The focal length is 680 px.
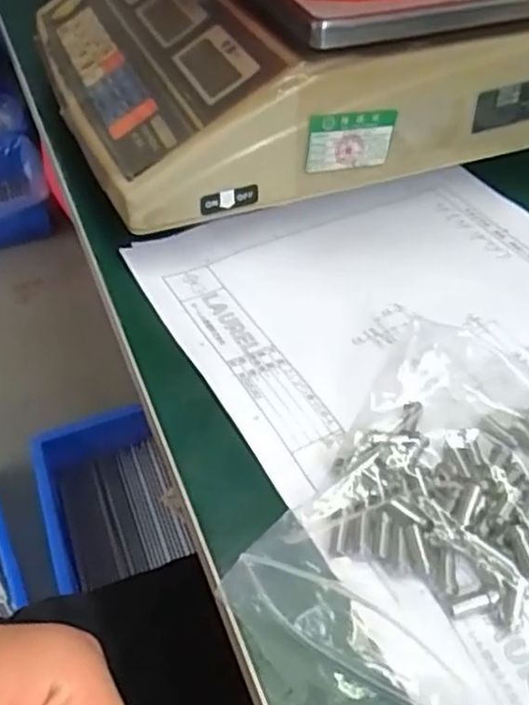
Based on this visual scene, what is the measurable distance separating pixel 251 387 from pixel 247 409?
12 mm

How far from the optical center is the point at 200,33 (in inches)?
13.79

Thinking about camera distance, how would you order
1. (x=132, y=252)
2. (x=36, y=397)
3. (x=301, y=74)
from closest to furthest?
(x=301, y=74) < (x=132, y=252) < (x=36, y=397)

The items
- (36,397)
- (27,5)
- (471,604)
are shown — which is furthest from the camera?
(36,397)

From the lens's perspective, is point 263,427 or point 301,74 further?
point 301,74

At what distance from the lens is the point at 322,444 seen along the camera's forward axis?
273mm

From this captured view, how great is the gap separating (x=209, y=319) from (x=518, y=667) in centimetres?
18.3

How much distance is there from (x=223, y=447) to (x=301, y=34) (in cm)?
18.8

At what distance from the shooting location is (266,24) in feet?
1.058

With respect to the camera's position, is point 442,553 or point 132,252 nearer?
point 442,553

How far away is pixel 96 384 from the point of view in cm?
130.1

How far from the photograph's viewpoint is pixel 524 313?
1.077 ft

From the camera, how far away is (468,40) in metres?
0.326

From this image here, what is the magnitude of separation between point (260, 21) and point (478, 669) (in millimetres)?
290

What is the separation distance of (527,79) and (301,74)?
132mm

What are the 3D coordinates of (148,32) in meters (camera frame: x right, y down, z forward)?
(-0.066, -0.182, 0.376)

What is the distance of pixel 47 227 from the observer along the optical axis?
136.1 centimetres

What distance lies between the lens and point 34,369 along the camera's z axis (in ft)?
4.305

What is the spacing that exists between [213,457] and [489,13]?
246 millimetres

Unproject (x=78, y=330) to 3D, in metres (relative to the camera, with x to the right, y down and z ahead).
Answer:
(-0.352, -0.043, 1.283)

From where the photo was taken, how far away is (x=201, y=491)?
0.260 m

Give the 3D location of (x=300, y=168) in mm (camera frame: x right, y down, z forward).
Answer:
(18, -91, 332)

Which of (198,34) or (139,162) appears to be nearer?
(139,162)
